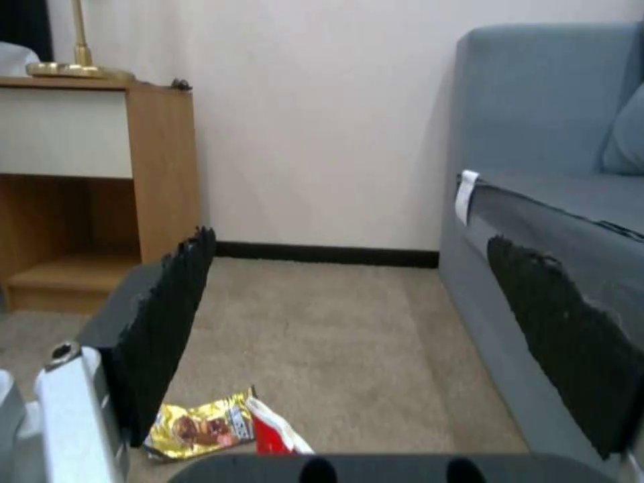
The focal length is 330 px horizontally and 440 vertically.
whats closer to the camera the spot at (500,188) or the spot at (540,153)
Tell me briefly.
the spot at (500,188)
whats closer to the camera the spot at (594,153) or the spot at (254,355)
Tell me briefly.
the spot at (254,355)
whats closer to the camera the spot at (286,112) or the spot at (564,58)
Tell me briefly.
the spot at (564,58)
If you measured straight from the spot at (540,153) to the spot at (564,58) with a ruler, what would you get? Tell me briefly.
They're about 7.5 in apart.
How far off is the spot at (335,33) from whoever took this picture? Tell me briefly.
I'd estimate 40.9 in.
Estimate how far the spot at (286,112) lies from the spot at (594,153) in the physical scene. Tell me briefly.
About 34.9 in apart.
